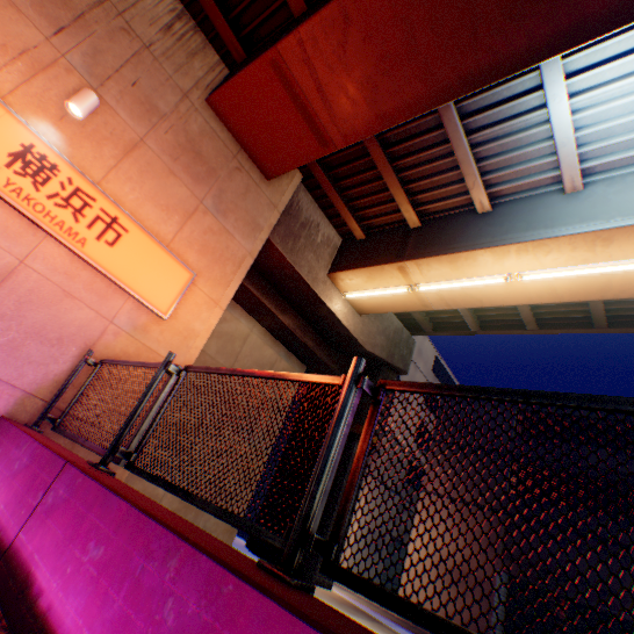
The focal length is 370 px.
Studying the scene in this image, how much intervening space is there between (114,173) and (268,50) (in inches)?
136

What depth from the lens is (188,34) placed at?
7474mm

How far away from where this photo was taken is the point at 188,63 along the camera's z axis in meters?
7.44

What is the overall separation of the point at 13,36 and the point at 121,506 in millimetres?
6828

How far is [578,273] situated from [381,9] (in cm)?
622

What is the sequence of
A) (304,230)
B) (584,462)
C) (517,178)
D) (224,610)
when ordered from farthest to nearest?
(584,462) → (304,230) → (517,178) → (224,610)

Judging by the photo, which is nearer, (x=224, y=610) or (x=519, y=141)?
(x=224, y=610)

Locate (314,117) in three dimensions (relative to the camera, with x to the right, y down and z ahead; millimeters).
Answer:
(-71, -3861, 7160)

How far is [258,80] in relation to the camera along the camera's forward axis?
6927 millimetres

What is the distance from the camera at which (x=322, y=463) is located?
2148mm

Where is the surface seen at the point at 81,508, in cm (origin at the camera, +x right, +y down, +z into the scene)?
(-163, 132, 253)

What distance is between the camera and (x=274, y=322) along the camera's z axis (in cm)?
1189

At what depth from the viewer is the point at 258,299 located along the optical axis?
11.0 meters

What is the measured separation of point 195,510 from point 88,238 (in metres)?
8.03

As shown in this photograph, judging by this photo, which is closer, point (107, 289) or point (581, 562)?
point (107, 289)

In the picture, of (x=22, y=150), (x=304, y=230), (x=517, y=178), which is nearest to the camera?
(x=22, y=150)

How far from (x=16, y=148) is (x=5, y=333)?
264 centimetres

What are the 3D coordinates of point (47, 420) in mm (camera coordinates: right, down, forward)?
(-3981, 1522, 5370)

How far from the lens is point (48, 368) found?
541cm

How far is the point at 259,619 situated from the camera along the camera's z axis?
1419mm

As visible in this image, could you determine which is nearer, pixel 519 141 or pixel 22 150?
pixel 22 150

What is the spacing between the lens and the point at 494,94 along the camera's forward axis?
723cm

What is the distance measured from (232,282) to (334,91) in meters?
4.17
